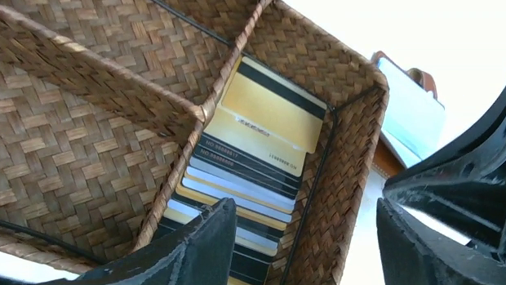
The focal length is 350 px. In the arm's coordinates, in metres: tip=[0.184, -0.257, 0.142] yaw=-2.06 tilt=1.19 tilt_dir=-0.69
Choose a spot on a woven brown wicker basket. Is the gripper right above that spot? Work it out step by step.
Woven brown wicker basket: at (137, 37)
Going straight down, the gripper lands at: (228, 230)
Error right in the picture ≈ -0.078 m
Error up in the picture ≈ 0.136 m
Picture right, in the arm's axes = (cos(yaw), sin(yaw)) = (cos(-2.06), sin(-2.06)) = (-0.470, -0.883)
Picture up, in the arm's axes = (-sin(yaw), cos(yaw)) = (0.883, -0.470)
Move = error right × picture right + error up × picture up = -0.078 × (-0.470, -0.883) + 0.136 × (0.883, -0.470) = (0.157, 0.005) m
Goal = tip + move = (0.184, -0.257) + (0.157, 0.005) = (0.341, -0.252) m
Length of the move = √(0.157² + 0.005²) = 0.157 m
Lined up (within 0.02 m)? 0.157 ≥ 0.02, so no
